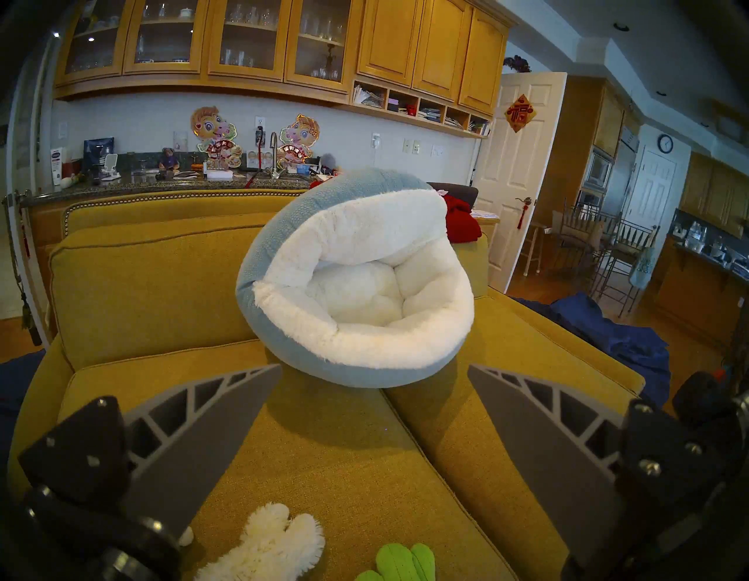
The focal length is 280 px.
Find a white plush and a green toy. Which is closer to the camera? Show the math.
White plush: pixel (367, 285), depth ≈ 63.8 cm
Green toy: pixel (399, 563), depth ≈ 25.1 cm
Compare the depths: 25.1 < 63.8
Closer: green toy
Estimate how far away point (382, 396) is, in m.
0.54
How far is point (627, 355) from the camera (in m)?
1.87
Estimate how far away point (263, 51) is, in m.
1.37
